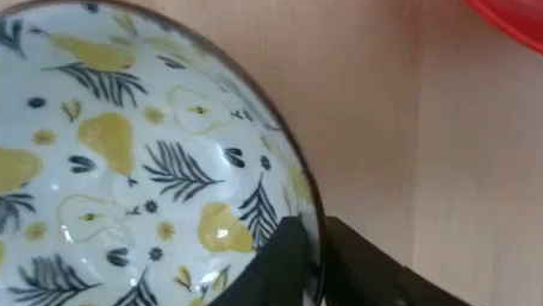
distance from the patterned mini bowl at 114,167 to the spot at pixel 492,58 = 13.3 cm
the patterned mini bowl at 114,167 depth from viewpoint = 14.2 cm
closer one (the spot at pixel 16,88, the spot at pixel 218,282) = the spot at pixel 16,88
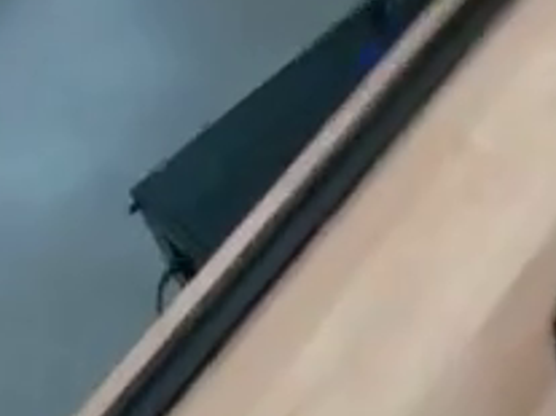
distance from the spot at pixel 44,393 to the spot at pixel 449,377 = 100.4 cm
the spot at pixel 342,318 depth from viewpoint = 43.8 cm
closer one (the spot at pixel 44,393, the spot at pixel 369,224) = the spot at pixel 369,224
